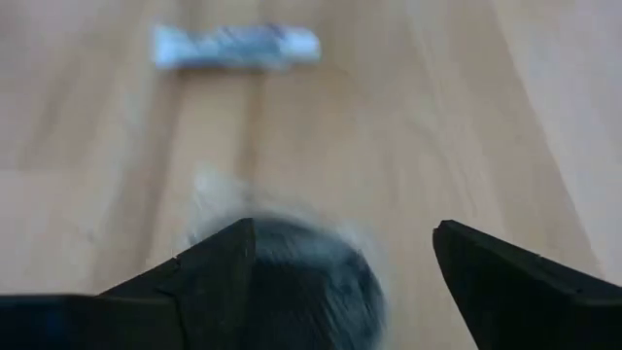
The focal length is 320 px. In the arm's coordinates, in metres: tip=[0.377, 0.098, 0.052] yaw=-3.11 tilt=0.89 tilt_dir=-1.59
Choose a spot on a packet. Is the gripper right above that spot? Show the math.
Packet: pixel (302, 277)
Going straight down, the gripper lands at: (330, 267)
Offset right in the image ~ -0.012 m
Offset up in the image ~ -0.005 m
Image right, in the arm's axes = (cos(yaw), sin(yaw)) = (cos(-3.11), sin(-3.11)) = (-1.000, -0.032)
Image up, in the arm's axes = (-sin(yaw), cos(yaw)) = (0.032, -1.000)
Move = offset right * image right + offset up * image up = -0.012 * (-1.000, -0.032) + (-0.005) * (0.032, -1.000) = (0.012, 0.005) m
Goal = tip + move = (0.377, 0.098) + (0.012, 0.005) = (0.389, 0.103) m
Distance to move = sqrt(0.012**2 + 0.005**2) = 0.013 m
Lined up (within 0.02 m)? 0.013 < 0.02, so yes
